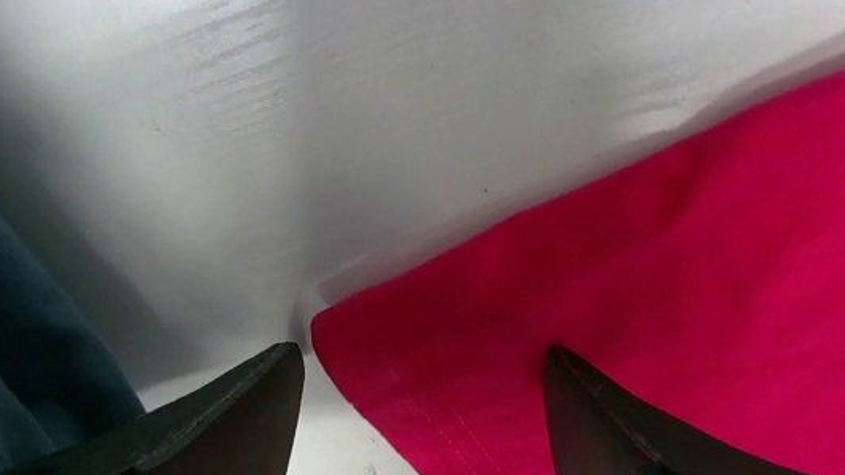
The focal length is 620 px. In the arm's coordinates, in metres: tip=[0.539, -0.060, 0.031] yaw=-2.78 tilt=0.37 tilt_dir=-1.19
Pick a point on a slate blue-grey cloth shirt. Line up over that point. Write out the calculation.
Slate blue-grey cloth shirt: pixel (32, 385)
Spot straight below the gripper: (421, 355)
Offset right in the image ~ -0.074 m
Offset up in the image ~ 0.014 m (measured in the arm's xy plane; from this camera angle, the point appears below the landing spot)
Image right, in the arm's axes = (cos(yaw), sin(yaw)) = (cos(-2.78), sin(-2.78)) = (-0.935, -0.354)
Image up, in the arm's axes = (-sin(yaw), cos(yaw)) = (0.354, -0.935)
Move = offset right * image right + offset up * image up = -0.074 * (-0.935, -0.354) + 0.014 * (0.354, -0.935) = (0.074, 0.013) m
New position = tip + move = (0.539, -0.060) + (0.074, 0.013) = (0.613, -0.047) m
Distance to move = sqrt(0.074**2 + 0.013**2) = 0.075 m
Lined up to begin with (within 0.02 m)? 0.075 >= 0.02, so no
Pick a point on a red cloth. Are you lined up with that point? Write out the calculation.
Red cloth: pixel (760, 278)
Spot straight below the gripper: (421, 355)
Offset right in the image ~ 0.072 m
Offset up in the image ~ 0.025 m
Image right, in the arm's axes = (cos(yaw), sin(yaw)) = (cos(-2.78), sin(-2.78)) = (-0.935, -0.354)
Image up, in the arm's axes = (-sin(yaw), cos(yaw)) = (0.354, -0.935)
Move = offset right * image right + offset up * image up = 0.072 * (-0.935, -0.354) + 0.025 * (0.354, -0.935) = (-0.058, -0.049) m
New position = tip + move = (0.539, -0.060) + (-0.058, -0.049) = (0.481, -0.109) m
Distance to move = sqrt((-0.058)**2 + (-0.049)**2) = 0.076 m
Lined up (within 0.02 m)? 0.076 >= 0.02, so no
